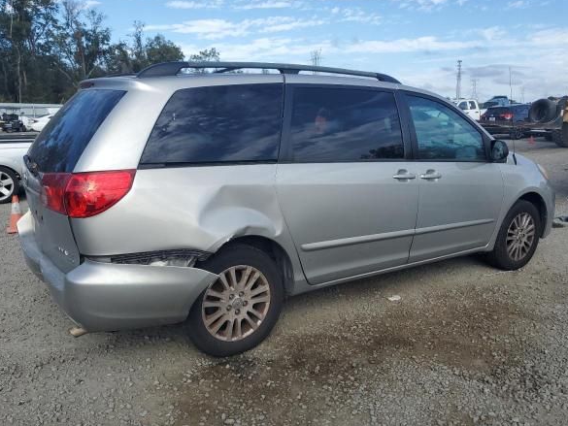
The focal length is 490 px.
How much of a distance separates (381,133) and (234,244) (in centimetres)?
150

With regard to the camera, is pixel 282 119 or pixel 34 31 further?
pixel 34 31

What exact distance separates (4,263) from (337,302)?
344cm

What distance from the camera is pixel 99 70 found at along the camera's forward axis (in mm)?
66340

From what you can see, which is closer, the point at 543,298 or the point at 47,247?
the point at 47,247

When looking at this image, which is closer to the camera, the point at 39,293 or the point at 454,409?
the point at 454,409

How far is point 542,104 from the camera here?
1949cm

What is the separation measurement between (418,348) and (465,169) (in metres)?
1.72

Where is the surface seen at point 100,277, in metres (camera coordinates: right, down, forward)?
(-1.01, 0.35, 2.73)

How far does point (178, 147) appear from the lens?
2.95 metres

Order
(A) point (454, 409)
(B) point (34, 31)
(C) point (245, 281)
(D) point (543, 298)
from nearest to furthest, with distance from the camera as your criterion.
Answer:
(A) point (454, 409), (C) point (245, 281), (D) point (543, 298), (B) point (34, 31)

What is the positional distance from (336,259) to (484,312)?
1.35 m

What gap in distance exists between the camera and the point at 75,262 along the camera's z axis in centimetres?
284

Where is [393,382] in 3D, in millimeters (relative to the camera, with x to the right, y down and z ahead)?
(662, 1025, 2978)

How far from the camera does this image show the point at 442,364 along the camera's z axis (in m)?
3.18

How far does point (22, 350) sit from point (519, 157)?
4676mm

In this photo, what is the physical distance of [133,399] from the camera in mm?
2829

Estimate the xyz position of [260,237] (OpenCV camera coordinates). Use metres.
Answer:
(-0.15, 0.16, 3.25)

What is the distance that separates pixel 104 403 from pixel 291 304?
1735 mm

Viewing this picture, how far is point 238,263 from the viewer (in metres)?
3.13

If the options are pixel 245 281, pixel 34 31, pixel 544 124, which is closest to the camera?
pixel 245 281

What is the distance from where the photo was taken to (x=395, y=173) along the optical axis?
3.80 meters

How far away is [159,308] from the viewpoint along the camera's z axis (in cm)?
290
